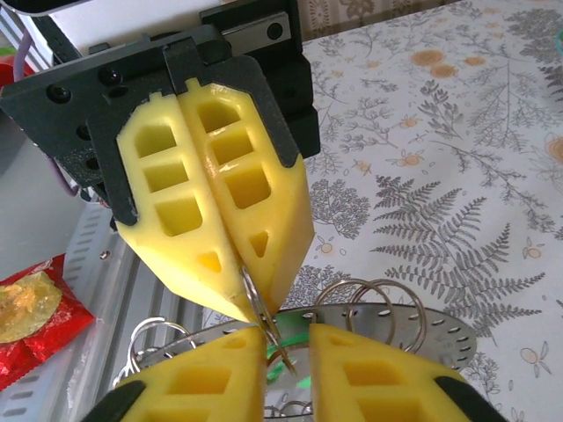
1. depth from camera for point column 296, row 61
A: 29.8 cm
B: 13.7 cm
C: 9.3 cm
D: 20.2 cm
B
2. How far from point column 45, row 227 is point column 249, row 295?
A: 39.3 cm
B: 4.9 cm
C: 9.8 cm
D: 19.6 cm
A
3. Is point column 249, row 295 farther from the camera than point column 507, row 138, or is it the other way around?
A: point column 249, row 295
B: point column 507, row 138
B
4. camera to point column 384, row 318 distance pls
A: 28.4 cm
B: 7.2 cm
C: 11.4 cm
D: 18.0 cm
C
